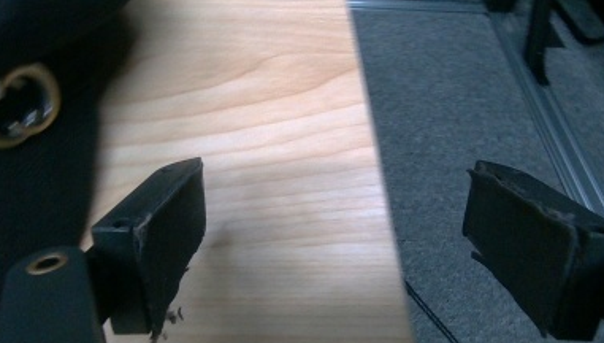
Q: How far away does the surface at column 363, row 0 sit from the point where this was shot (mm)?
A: Estimated at 1171 millimetres.
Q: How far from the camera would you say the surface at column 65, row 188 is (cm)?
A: Maybe 11.4 centimetres.
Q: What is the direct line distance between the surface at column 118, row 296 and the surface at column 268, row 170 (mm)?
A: They're about 68 millimetres apart.
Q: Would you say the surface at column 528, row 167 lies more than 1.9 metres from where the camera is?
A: no
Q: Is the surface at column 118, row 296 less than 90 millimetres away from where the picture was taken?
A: yes
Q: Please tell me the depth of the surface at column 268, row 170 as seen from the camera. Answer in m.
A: 0.124 metres from the camera.
